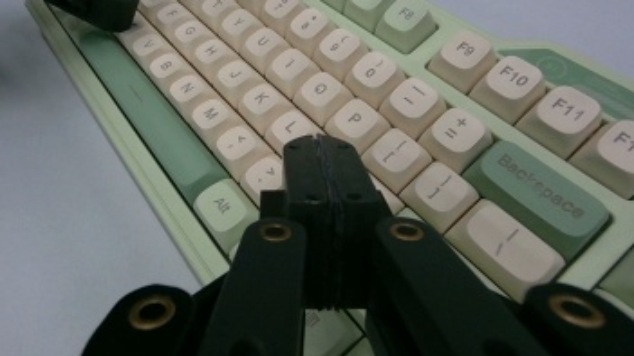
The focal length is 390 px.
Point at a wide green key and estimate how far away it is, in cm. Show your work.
Location: (564, 215)
Endpoints: (518, 220), (554, 172)
Apparent span = sqrt((554 - 518)^2 + (220 - 172)^2) = 60 px
Real span ≈ 1.8 cm
Distance = focal length * real span / apparent span = 390 * 1.8 / 60 = 11.7 cm
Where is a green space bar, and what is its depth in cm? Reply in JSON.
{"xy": [192, 167], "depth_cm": 14.7}
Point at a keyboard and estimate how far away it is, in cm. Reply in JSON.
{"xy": [277, 47], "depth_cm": 16.8}
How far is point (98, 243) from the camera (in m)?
0.168
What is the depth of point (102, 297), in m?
0.155
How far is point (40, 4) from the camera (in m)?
0.233
